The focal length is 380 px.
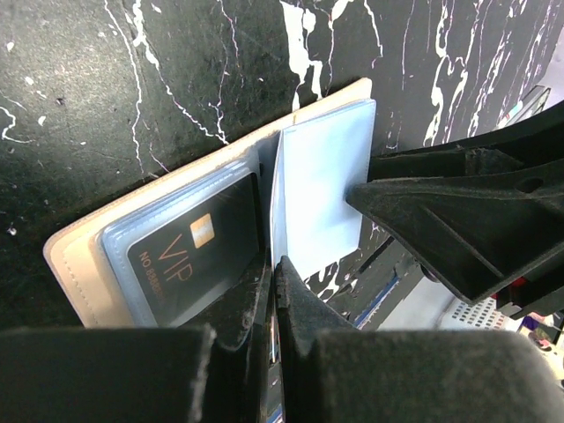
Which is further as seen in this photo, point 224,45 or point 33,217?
point 224,45

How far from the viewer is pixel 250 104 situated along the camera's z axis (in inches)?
5.49

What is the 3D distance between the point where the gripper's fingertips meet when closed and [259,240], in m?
0.014

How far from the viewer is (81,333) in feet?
0.110

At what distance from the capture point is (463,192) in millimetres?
162

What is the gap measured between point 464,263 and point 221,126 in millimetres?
133

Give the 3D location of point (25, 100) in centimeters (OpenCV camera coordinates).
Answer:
(-5.9, -2.5, 8.6)

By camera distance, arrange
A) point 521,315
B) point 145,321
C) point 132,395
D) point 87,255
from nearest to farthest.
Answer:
point 132,395 < point 87,255 < point 145,321 < point 521,315

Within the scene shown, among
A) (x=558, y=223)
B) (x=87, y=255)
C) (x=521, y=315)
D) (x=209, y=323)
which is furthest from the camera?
(x=521, y=315)

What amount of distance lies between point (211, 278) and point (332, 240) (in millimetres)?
84

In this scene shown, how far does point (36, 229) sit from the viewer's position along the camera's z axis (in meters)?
0.099

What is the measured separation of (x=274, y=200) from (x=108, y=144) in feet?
0.207

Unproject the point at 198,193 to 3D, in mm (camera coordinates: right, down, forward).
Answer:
(-27, -6, 126)

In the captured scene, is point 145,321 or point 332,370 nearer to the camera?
point 332,370

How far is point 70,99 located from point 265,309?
0.073 meters

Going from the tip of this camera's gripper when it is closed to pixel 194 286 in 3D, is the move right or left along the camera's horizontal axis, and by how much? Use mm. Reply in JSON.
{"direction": "left", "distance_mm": 28}

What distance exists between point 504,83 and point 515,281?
0.298 meters

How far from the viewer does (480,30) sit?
28.6 centimetres

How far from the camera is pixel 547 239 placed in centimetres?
15.5

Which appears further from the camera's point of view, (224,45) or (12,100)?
(224,45)

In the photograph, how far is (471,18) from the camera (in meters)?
0.263

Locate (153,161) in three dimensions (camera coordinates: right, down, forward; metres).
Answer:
(-0.040, -0.015, 0.118)

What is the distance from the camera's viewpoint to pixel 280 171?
154mm

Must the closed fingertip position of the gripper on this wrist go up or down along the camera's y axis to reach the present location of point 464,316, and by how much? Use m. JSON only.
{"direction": "down", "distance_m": 0.176}

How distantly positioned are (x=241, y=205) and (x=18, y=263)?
73 millimetres

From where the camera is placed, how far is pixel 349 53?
6.79 inches

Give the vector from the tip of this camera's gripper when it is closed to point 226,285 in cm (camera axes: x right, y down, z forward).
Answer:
(-1.8, 1.1, 0.5)
